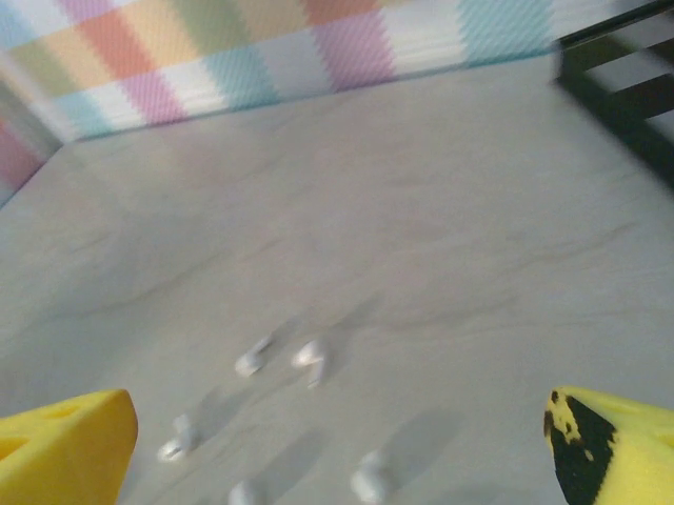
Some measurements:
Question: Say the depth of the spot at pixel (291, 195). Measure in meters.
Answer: 0.438 m

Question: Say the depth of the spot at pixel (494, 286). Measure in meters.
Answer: 0.290 m

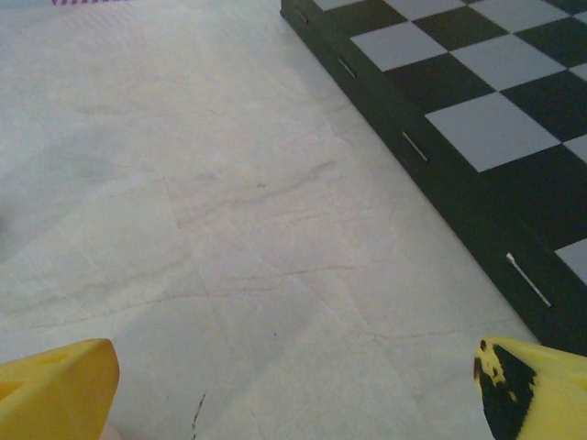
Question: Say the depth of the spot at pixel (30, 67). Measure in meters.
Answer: 0.307 m

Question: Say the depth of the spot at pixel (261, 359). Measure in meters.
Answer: 0.148 m

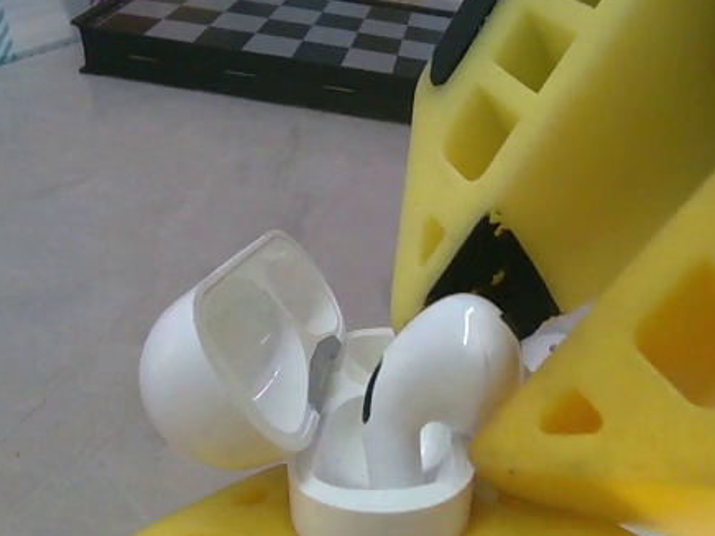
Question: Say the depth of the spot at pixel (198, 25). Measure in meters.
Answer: 0.540 m

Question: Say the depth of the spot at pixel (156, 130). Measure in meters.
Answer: 0.476 m

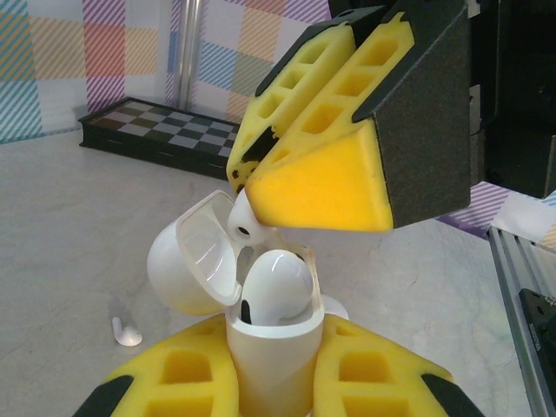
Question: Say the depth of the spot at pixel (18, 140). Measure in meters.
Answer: 0.528 m

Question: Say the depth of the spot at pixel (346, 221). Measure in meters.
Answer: 0.093 m

